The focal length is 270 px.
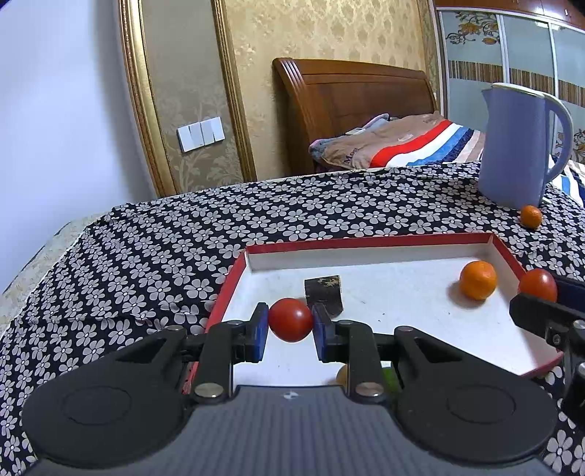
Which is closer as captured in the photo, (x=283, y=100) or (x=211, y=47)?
(x=211, y=47)

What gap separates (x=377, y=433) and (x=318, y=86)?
1364mm

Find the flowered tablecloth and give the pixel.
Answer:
(153,256)

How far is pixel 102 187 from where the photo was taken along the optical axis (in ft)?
2.57

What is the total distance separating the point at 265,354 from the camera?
9.18 inches

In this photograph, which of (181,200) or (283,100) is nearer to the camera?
(181,200)

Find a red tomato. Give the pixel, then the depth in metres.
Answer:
[290,319], 0.133 metres

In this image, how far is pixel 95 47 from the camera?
0.57 m

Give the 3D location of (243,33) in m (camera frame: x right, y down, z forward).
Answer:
(-0.193, -0.881, 0.885)

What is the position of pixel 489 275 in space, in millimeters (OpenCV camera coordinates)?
(204, 32, 225)

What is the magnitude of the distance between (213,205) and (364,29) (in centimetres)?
169.7

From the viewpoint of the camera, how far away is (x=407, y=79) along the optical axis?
171.8 centimetres

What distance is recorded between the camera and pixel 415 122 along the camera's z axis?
1.45 metres

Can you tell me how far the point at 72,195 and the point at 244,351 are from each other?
3.143 ft

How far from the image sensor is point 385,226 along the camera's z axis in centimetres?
39.0

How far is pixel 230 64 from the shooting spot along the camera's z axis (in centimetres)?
85.5

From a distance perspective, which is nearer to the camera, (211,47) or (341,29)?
(211,47)

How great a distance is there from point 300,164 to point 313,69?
49.2 cm

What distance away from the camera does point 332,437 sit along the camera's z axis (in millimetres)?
45
